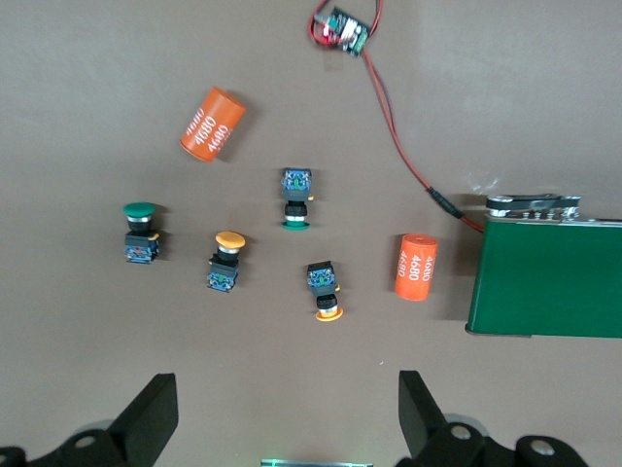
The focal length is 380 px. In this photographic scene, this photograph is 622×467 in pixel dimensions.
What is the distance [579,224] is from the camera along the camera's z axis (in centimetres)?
43.8

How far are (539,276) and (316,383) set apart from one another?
14.13 inches

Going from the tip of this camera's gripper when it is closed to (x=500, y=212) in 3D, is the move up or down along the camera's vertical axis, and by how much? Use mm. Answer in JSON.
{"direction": "up", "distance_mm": 92}

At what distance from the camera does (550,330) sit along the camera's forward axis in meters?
0.477

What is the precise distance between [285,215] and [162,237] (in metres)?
0.182

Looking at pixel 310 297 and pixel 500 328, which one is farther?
pixel 310 297

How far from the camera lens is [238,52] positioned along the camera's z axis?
17.65 inches

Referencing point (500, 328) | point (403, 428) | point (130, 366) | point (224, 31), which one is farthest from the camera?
point (130, 366)

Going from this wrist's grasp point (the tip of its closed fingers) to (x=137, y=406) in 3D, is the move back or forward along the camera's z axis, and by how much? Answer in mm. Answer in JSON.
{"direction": "back", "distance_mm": 42}

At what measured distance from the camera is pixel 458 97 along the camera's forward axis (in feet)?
1.507

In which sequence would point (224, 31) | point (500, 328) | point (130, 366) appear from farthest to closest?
point (130, 366) > point (500, 328) > point (224, 31)

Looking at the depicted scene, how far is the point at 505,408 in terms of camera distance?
607 mm

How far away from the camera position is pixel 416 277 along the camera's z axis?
49.0 cm

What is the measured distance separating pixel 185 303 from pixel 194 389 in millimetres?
157

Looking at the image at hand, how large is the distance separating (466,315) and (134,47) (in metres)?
0.570

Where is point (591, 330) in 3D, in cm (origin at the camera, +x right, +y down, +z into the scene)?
(35.3, 11.8, 47.5)

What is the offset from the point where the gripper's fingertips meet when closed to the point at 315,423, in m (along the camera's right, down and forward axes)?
(0.013, 0.248, 0.461)

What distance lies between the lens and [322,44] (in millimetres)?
438

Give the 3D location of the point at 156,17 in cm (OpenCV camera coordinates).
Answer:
(-18.4, -25.8, 43.7)

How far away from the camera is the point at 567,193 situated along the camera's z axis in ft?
1.620

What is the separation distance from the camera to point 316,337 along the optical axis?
0.573 metres

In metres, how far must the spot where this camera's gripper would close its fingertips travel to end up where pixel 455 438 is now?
0.080

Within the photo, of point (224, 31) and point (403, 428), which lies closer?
point (403, 428)

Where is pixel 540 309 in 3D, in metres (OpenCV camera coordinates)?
(0.285, 0.091, 0.470)

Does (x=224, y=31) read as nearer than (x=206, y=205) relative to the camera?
Yes

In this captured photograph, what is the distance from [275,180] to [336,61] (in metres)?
0.164

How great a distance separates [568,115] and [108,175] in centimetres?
59.4
